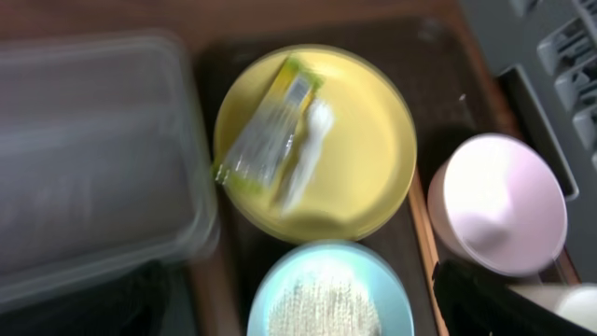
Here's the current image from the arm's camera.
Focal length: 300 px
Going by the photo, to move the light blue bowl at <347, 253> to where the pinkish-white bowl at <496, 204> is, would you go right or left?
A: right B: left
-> A: right
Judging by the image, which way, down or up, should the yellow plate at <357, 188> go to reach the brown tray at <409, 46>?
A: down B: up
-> B: up
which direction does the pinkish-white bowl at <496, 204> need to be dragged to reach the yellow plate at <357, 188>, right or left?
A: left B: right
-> A: left
